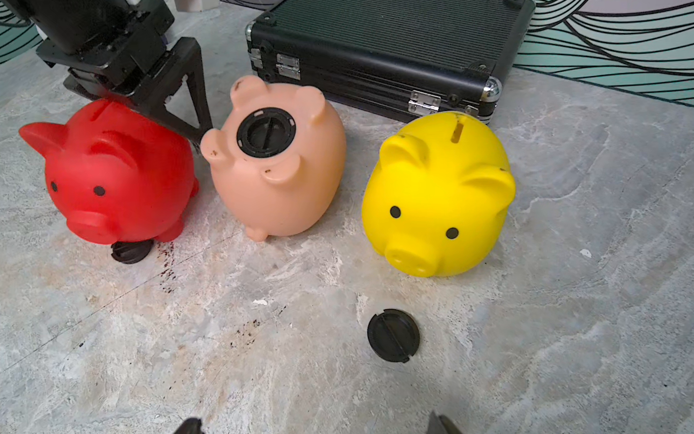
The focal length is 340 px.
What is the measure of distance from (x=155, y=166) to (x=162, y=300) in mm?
101

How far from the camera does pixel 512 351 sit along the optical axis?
0.835ft

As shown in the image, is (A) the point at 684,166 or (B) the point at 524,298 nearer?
(B) the point at 524,298

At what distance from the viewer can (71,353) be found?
226 mm

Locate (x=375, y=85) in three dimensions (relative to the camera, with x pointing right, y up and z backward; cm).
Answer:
(2.8, 13.2, -38.5)

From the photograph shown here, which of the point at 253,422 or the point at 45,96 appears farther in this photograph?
the point at 45,96

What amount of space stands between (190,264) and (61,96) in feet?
1.147

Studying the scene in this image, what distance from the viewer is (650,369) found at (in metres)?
0.255

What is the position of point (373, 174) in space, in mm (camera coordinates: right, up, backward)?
(17, 27, -245)

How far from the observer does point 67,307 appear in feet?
0.810

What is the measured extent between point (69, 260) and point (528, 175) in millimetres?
443

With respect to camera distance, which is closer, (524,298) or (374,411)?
(374,411)

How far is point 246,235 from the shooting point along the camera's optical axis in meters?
0.277

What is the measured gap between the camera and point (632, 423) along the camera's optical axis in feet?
0.765

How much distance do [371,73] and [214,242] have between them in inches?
9.21

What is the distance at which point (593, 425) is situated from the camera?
0.230 metres

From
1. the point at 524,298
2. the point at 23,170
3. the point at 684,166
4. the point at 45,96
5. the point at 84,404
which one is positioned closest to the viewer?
the point at 84,404

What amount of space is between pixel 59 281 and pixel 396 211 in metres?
0.286

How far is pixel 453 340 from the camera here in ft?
0.839

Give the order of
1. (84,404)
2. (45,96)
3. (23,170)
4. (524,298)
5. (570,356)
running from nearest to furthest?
(84,404) → (570,356) → (524,298) → (23,170) → (45,96)

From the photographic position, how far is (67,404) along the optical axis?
0.672ft

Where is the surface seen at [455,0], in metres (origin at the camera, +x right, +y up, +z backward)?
(0.131, 0.251, -0.460)

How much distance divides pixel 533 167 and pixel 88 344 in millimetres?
430
